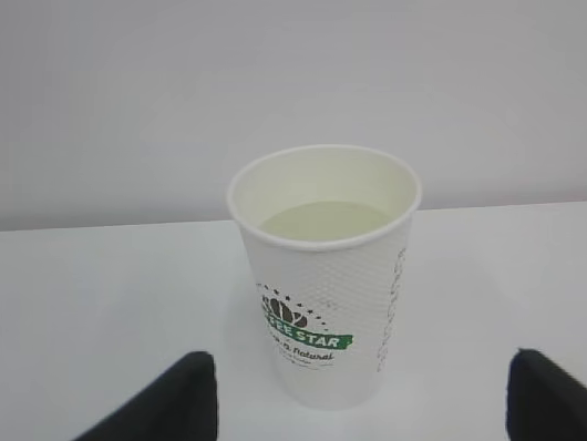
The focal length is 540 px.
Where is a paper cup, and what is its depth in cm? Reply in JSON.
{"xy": [328, 293], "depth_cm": 21.8}
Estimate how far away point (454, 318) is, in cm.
33.5
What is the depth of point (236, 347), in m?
0.316
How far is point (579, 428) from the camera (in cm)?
8.5
